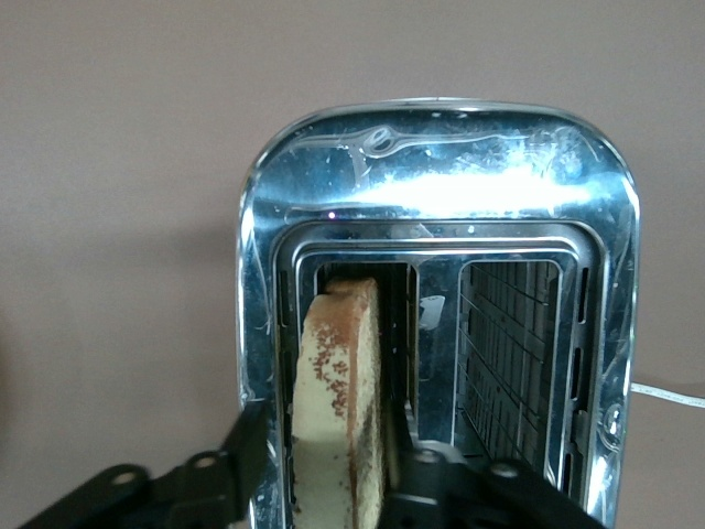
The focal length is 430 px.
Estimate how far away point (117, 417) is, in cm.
35.6
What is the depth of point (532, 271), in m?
0.176
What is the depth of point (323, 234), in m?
0.150
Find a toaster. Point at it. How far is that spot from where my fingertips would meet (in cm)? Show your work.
Where the fingertips would meet: at (327, 421), depth ≈ 16.4 cm
Toaster: at (488, 215), depth ≈ 14.7 cm
Ahead = object depth - fingertip depth = 14.7 - 16.4 = -1.7 cm
Right of the fingertips ≈ 5.7 cm
Down from the fingertips ≈ -7.7 cm
Straight-line distance = sqrt(ahead^2 + right^2 + down^2) = sqrt((-1.7)^2 + 5.7^2 + (-7.7)^2) = 9.7 cm
